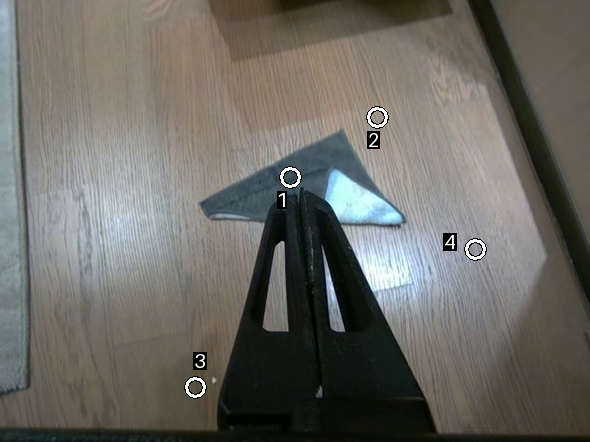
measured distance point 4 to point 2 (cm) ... 29
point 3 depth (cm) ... 62
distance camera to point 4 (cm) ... 68
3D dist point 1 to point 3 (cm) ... 38
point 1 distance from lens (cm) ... 69
